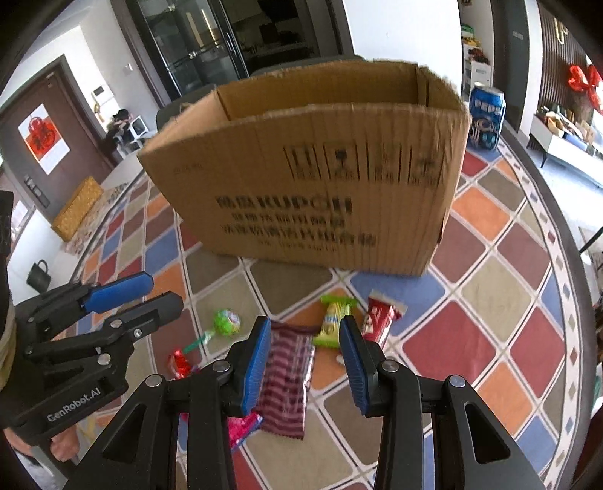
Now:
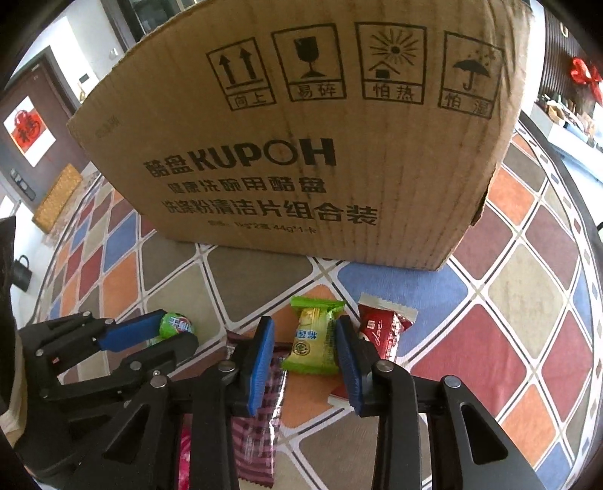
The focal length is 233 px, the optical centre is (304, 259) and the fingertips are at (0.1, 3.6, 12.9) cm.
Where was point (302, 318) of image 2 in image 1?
[328, 308]
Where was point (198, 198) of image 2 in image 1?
[255, 225]
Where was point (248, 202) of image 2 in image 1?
[292, 230]
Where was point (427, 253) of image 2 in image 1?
[411, 265]
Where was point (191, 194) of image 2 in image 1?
[250, 222]
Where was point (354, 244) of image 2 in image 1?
[362, 259]
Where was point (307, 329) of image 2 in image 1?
[332, 316]
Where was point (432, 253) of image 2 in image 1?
[414, 264]
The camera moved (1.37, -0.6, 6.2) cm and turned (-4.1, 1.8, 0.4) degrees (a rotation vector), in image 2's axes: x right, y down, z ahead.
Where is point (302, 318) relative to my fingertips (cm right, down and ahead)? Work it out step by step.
Match in image 1: (328, 308)
Lens distortion: small
Corrected for the turn = (328, 308) rotated by (4.1, -1.8, -0.4) degrees = (321, 291)
Shift in y = 291 - 318 = -27 px
Pixels from centre = 291 - 259 = 32 px
Depth = (focal length × move down - pixels from centre × move ahead) / shift = (233 × (-0.6) - 32 × 6.2) / (-27) = (-139.8 - 198.4) / (-27) = -338.2 / (-27) = 12.5 cm
Right of the camera = (x - centre x) × depth / focal length = (302 - 304) × 12.5 / 233 = -0.1 cm
Down from the camera = (y - centre y) × depth / focal length = (318 - 259) × 12.5 / 233 = 3.2 cm
From the fingertips = (right, down, depth) - fingertips = (-0.1, 3.2, 12.5) - (0.1, 3.6, 12.9) = (-0.2, -0.4, -0.4) cm
Between the fingers? yes
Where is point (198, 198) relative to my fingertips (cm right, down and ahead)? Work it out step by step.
Match in image 1: (255, 225)
Lens distortion: too large to triangulate
Depth by eye ≈ 11.9 cm
Right of the camera ≈ -6.0 cm
Down from the camera ≈ -3.5 cm
From the fingertips = (right, down, depth) - fingertips = (-6.0, -3.5, 11.9) - (0.1, 3.6, 12.9) = (-6.1, -7.1, -1.0) cm
Between the fingers? no
